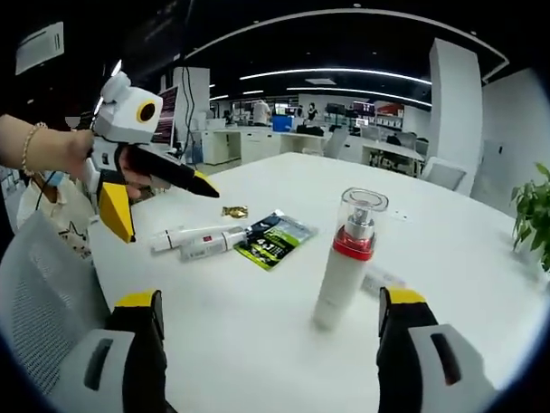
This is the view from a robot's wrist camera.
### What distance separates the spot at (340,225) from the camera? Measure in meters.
0.160 m

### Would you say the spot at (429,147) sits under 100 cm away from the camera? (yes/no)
no

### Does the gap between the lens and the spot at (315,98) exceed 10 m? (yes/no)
no

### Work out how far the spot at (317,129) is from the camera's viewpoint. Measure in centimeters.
250.3 cm

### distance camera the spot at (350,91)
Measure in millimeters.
5117 mm

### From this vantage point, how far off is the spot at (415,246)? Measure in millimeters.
333 mm

